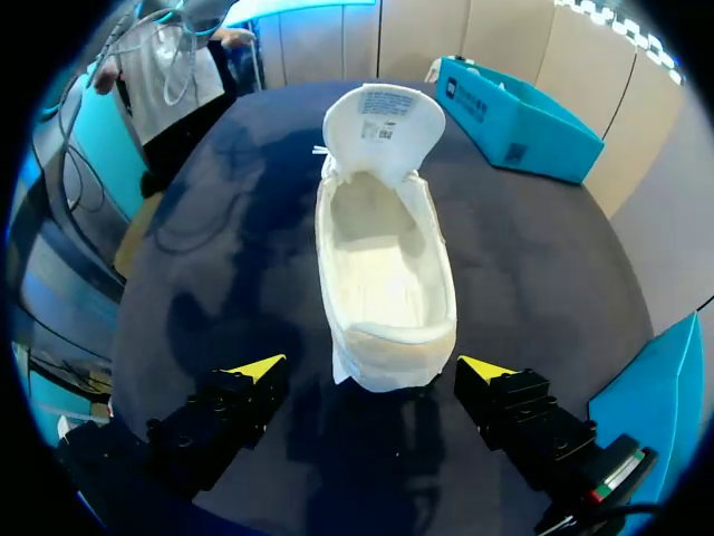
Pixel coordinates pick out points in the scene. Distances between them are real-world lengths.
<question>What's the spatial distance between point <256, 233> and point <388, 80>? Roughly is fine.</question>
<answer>0.74 metres</answer>
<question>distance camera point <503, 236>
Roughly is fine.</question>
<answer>0.28 metres</answer>
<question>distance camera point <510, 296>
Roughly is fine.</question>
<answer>0.23 metres</answer>
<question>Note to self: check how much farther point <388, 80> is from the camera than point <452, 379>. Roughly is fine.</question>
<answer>0.42 metres</answer>
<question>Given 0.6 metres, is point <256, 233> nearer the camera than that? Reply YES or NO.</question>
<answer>YES</answer>
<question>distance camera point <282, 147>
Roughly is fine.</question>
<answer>0.36 metres</answer>
